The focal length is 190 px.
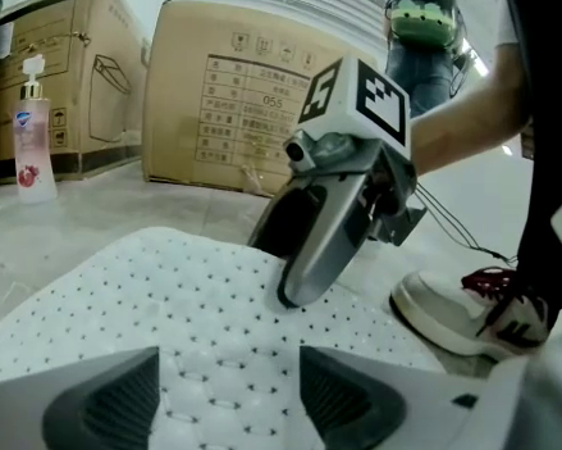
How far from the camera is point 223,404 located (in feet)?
0.23

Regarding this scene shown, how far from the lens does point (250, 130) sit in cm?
42.4

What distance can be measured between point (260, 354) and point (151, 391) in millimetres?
66

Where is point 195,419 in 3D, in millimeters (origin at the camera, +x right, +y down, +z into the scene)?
(-36, 93, 58)

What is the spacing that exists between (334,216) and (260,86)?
408 mm

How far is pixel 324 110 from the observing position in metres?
0.14

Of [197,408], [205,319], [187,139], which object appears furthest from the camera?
[187,139]

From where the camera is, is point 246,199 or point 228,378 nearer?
point 228,378

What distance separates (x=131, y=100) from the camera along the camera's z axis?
1.660 ft

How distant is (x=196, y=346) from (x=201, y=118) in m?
0.44

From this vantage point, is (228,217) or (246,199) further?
(246,199)

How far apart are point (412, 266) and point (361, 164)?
0.33 meters

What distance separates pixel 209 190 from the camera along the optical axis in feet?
1.42

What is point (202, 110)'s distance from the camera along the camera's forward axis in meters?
0.38

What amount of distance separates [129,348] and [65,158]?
516 mm

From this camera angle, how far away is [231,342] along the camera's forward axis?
3.99 inches

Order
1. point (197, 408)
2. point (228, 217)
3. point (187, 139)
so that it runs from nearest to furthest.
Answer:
point (197, 408), point (228, 217), point (187, 139)

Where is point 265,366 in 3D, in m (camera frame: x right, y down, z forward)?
(-0.006, 0.083, 0.097)

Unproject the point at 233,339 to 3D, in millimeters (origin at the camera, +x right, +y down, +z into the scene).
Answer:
(-27, 71, 104)

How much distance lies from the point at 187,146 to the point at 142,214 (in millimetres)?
229

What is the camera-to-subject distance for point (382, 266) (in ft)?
1.02

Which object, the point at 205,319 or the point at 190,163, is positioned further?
the point at 190,163

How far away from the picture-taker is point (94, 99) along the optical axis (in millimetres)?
305
